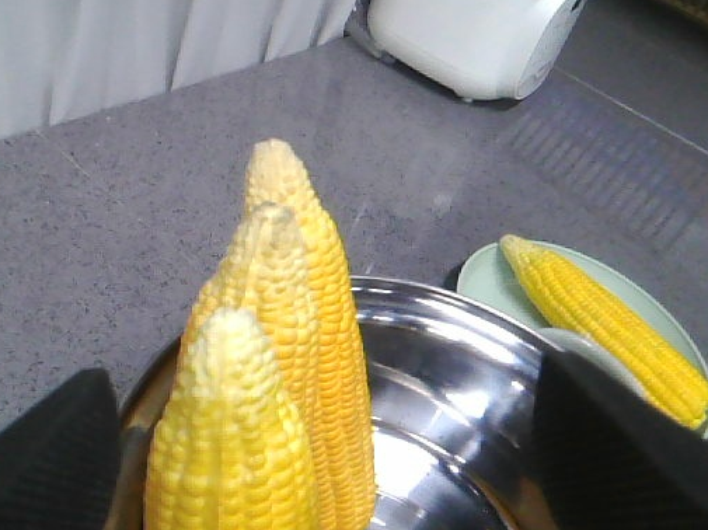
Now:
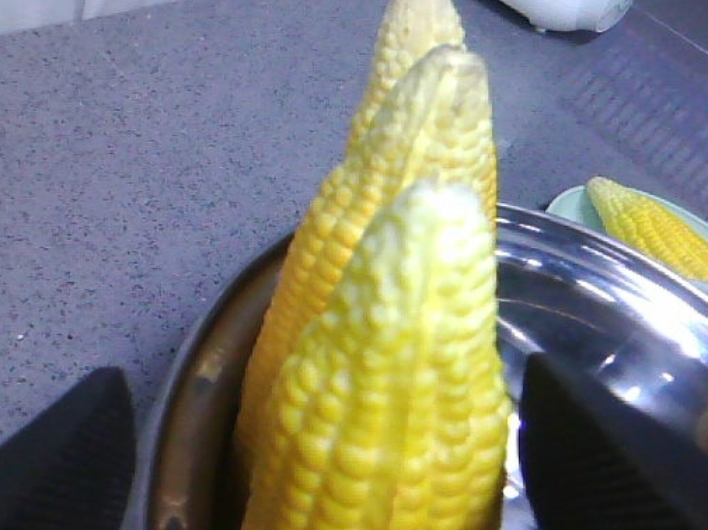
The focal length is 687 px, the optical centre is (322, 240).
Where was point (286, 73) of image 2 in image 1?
[233, 158]
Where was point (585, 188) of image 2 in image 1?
[498, 245]
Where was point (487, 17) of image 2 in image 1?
[418, 92]
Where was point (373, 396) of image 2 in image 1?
[200, 442]
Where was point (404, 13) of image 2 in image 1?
[259, 164]
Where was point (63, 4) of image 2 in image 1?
[31, 114]
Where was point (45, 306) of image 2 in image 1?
[18, 384]
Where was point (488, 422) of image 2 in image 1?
[280, 453]
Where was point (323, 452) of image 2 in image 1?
[175, 481]
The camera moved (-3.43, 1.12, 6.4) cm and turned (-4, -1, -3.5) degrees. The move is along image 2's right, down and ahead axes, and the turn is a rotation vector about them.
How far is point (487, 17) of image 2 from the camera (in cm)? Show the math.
In image 1: (418, 92)
Lens distortion: small
Without the rotation = (418, 92) rotated by (4, 1, 3.5) degrees = (443, 47)
Shift in x = 443 - 487 = -44 px
Pixels from centre = 443 - 322 = 121 px
Depth = (focal length * move right - pixels from centre * move ahead) / shift = (687 * (-3.43) - 121 * 6.4) / (-44) = (-2356.41 - 774.4) / (-44) = -3130.81 / (-44) = 71.2 cm
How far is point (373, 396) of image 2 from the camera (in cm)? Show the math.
In image 1: (200, 442)
Lens distortion: small
Without the rotation = (200, 442) rotated by (4, 1, 3.5) degrees = (204, 383)
Shift in x = 204 - 373 = -169 px
Pixels from centre = 204 - 322 = -118 px
Depth = (focal length * move right - pixels from centre * move ahead) / shift = (687 * (-3.43) - (-118) * 6.4) / (-169) = (-2356.41 - (-755.2)) / (-169) = -1601.21 / (-169) = 9.5 cm
